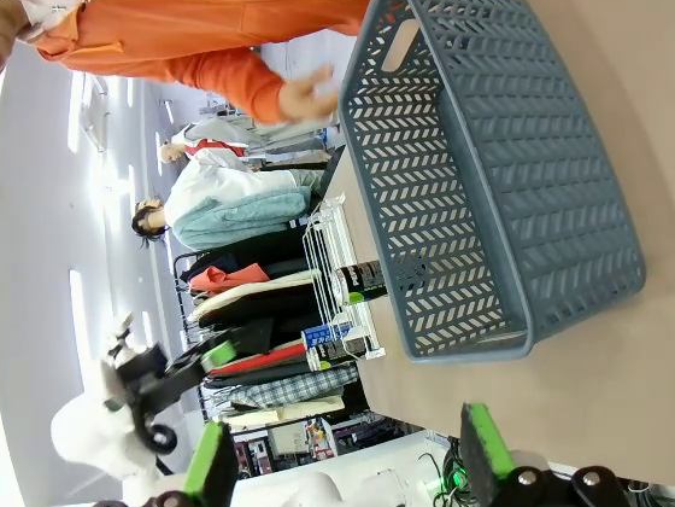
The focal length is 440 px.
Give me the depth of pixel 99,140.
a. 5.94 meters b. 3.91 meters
b
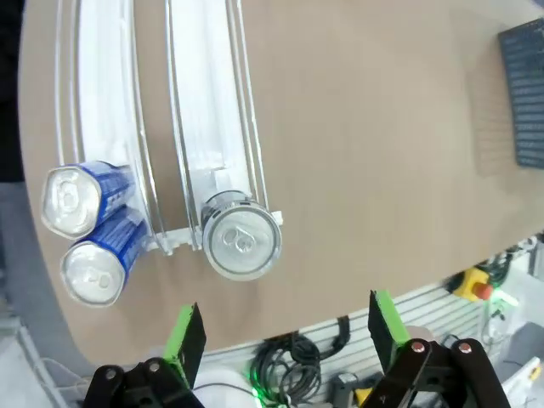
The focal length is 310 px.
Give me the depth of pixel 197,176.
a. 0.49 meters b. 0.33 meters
b
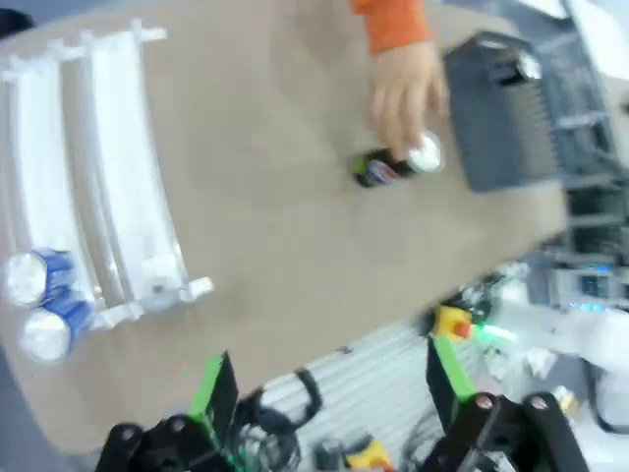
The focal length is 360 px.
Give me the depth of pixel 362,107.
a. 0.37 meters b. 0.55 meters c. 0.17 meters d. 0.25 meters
b
